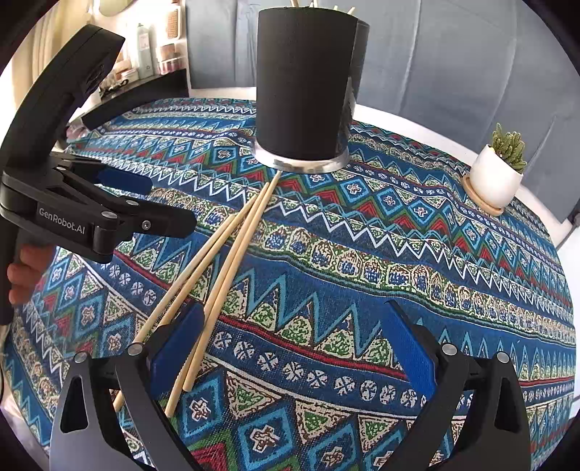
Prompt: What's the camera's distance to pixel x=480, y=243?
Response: 17.6 cm

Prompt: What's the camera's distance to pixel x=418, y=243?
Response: 16.5 cm

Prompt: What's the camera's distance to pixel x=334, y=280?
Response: 14.4 cm

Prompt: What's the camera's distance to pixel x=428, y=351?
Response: 6.5 cm

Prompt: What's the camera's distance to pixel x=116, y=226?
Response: 6.7 cm

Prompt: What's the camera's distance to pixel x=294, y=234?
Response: 16.5 cm

